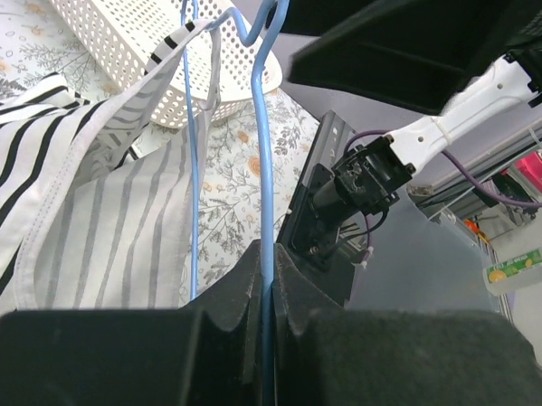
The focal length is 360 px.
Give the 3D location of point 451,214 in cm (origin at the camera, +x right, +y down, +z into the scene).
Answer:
(42.8, 2.8, 83.8)

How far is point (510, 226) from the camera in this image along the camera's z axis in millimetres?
2499

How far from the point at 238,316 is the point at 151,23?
0.581 meters

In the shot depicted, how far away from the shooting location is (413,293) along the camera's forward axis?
1.929ft

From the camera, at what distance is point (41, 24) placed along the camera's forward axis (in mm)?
418

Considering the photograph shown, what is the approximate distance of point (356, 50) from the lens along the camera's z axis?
16.1 centimetres

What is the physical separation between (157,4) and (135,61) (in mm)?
274

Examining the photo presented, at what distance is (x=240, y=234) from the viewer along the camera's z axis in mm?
432

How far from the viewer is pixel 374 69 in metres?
0.169

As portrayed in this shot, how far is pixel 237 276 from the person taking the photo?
4.02 inches

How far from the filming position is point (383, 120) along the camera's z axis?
0.735 metres

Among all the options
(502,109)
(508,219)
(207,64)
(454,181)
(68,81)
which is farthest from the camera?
(508,219)

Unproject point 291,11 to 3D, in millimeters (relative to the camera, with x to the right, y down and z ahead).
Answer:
(12, -108, 200)

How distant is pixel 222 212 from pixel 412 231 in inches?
16.86

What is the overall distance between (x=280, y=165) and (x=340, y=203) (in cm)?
11.8

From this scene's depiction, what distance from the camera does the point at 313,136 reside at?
661 mm

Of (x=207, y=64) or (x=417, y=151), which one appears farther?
(x=207, y=64)

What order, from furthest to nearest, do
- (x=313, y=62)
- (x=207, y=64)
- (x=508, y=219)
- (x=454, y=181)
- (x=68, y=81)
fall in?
(x=508, y=219) > (x=454, y=181) > (x=207, y=64) > (x=68, y=81) > (x=313, y=62)

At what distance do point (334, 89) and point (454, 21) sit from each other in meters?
0.059

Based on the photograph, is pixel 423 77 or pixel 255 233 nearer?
pixel 423 77

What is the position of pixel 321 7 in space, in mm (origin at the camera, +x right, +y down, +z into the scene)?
(29, -110, 200)

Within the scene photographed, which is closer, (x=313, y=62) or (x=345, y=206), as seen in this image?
(x=313, y=62)

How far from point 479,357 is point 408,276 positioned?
62.5 cm
